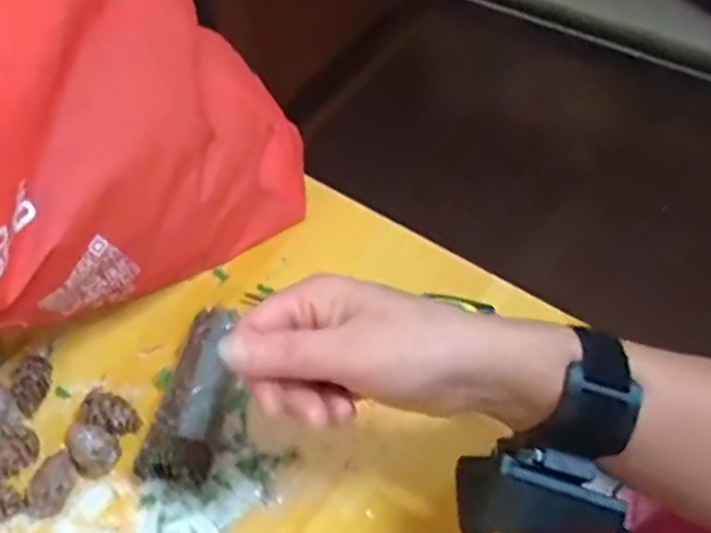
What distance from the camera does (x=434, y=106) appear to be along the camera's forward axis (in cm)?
75.3

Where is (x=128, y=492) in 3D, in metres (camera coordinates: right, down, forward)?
(-0.127, 0.127, 0.389)

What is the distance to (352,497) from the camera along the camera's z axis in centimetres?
38.6

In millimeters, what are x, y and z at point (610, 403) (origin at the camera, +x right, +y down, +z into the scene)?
(107, 58, 298)

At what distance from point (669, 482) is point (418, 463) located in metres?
0.134

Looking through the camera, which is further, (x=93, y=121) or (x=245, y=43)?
(x=245, y=43)

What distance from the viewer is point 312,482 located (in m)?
0.391

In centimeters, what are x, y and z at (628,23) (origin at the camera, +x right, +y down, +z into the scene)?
(24.5, -21.8, 63.6)

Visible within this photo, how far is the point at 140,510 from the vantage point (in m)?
0.382

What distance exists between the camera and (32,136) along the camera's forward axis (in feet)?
1.084

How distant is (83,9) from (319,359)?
238 millimetres

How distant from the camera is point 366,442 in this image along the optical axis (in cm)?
40.5

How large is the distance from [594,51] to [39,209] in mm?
454

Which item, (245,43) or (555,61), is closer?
(555,61)

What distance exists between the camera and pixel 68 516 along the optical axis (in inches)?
14.98

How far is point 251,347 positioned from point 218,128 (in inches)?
8.51

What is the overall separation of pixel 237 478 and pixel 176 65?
25.1 centimetres

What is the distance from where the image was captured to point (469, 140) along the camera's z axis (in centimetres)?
76.6

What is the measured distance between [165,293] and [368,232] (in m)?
0.149

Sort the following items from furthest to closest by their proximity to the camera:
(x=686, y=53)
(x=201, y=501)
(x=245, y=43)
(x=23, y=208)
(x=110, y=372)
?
(x=245, y=43) > (x=686, y=53) > (x=110, y=372) > (x=201, y=501) > (x=23, y=208)

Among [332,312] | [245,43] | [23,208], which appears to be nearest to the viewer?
[332,312]

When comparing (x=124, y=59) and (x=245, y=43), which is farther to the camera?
(x=245, y=43)

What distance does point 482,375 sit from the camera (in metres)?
0.292
